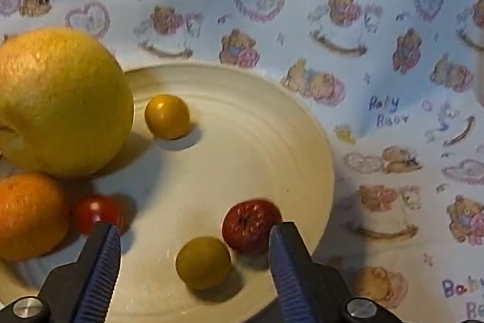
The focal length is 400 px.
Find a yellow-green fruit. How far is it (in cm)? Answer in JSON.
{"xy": [203, 263], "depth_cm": 16.0}
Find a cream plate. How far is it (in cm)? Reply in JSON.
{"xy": [260, 138], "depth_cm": 23.1}
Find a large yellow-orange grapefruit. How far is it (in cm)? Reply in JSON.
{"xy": [54, 101], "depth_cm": 17.8}
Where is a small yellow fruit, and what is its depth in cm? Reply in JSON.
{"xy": [166, 116], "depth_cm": 24.0}
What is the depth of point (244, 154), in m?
0.225
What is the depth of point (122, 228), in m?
0.203
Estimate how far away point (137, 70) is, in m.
0.272
